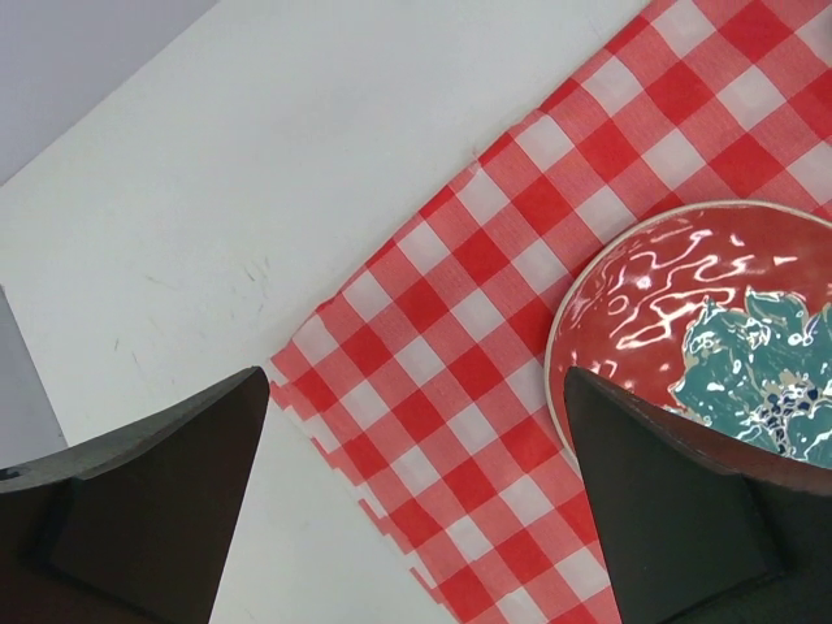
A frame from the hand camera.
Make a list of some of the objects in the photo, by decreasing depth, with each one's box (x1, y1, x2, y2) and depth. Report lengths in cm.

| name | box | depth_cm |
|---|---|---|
| red checkered cloth | [272, 0, 832, 624] | 39.2 |
| red floral plate | [546, 202, 832, 468] | 33.0 |

